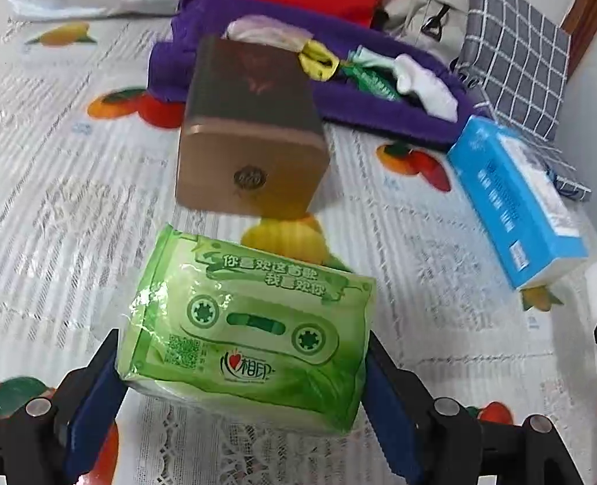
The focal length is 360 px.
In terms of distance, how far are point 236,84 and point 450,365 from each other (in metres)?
0.22

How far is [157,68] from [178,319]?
8.93 inches

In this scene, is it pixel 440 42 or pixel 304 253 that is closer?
pixel 304 253

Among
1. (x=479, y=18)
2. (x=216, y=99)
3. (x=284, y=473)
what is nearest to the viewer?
(x=284, y=473)

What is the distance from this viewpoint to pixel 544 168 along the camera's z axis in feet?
1.27

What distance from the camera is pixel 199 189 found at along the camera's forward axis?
196 mm

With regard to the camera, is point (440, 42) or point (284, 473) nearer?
point (284, 473)

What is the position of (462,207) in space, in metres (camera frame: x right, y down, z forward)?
(0.154, -0.032, 0.308)

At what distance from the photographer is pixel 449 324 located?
223 millimetres

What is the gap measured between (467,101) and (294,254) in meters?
0.34

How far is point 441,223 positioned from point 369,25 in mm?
334

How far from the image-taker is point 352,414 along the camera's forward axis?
98 mm

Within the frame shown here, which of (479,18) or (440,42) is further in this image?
(440,42)

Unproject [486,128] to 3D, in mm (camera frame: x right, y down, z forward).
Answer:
(182, -106, 294)

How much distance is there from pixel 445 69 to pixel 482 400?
419 millimetres

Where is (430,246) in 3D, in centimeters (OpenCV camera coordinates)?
(10.2, 0.3, 26.1)

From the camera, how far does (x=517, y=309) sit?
10.10 inches

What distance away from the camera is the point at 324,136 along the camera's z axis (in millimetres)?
189

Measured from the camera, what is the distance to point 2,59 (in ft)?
0.78

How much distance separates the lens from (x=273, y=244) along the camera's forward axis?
214 mm

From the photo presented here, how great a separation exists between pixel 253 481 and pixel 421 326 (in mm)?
136

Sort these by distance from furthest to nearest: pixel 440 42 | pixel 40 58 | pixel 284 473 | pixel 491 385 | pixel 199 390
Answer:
1. pixel 440 42
2. pixel 40 58
3. pixel 491 385
4. pixel 284 473
5. pixel 199 390

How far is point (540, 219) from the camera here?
24.3 centimetres
